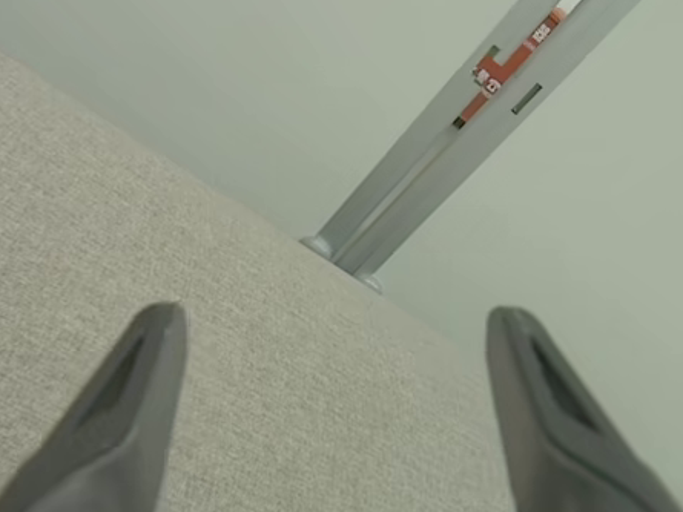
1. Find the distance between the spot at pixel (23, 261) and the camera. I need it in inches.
11.3
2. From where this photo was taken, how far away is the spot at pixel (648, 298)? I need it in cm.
83.8
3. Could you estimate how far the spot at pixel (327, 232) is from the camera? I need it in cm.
80.2
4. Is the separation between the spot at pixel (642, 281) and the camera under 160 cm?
yes
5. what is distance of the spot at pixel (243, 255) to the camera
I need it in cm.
40.8
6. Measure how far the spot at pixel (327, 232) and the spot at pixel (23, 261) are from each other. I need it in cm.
52.7
